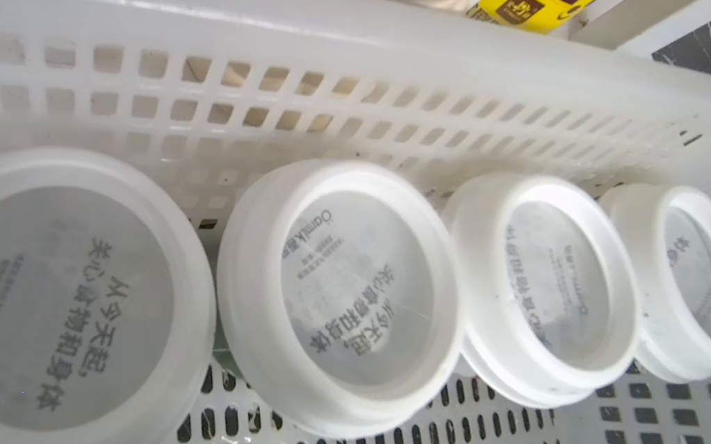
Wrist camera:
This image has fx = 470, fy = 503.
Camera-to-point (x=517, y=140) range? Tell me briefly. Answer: Point (x=517, y=140) has a depth from the camera of 0.170 m.
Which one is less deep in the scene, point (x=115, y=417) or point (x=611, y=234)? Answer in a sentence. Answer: Looking at point (x=115, y=417) and point (x=611, y=234), the camera sits closer to point (x=115, y=417).
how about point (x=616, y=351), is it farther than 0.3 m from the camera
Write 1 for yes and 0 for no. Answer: 0
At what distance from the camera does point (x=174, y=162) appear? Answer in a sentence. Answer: From the look of it, point (x=174, y=162) is 0.130 m from the camera.
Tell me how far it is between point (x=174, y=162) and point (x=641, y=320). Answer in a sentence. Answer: The real-world distance between point (x=174, y=162) and point (x=641, y=320) is approximately 0.168 m.
